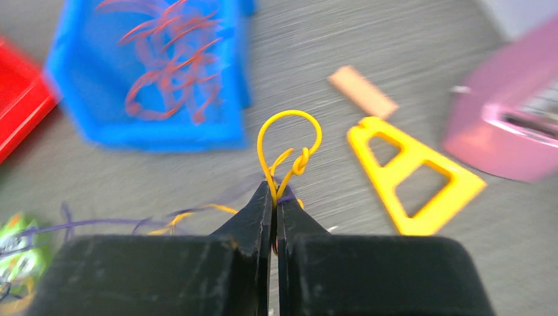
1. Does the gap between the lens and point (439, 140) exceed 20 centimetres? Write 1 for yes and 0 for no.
1
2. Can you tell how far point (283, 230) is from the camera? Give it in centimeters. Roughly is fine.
9
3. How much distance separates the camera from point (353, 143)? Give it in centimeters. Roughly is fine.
30
